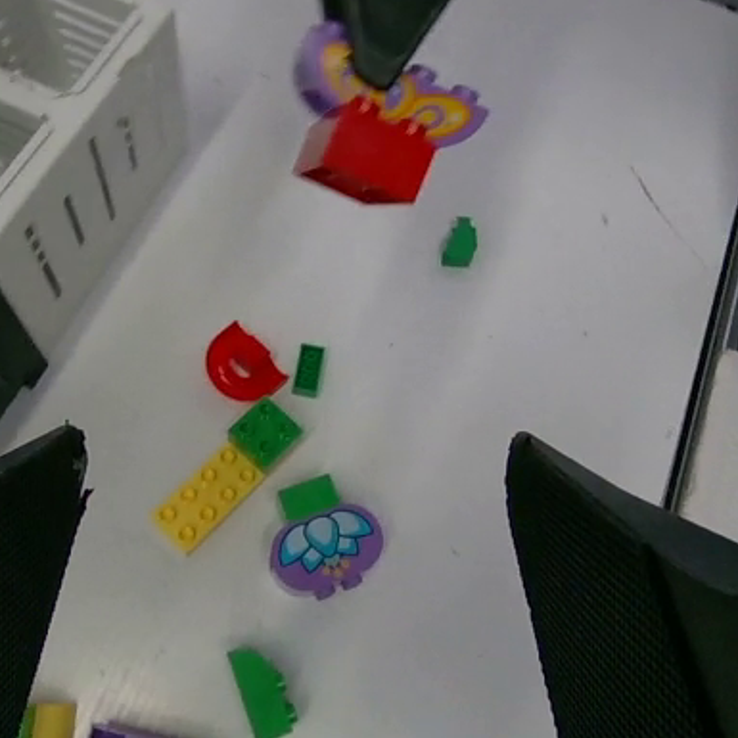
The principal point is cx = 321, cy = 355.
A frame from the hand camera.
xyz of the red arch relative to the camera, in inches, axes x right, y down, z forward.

[-2.2, 0.0, 18.6]

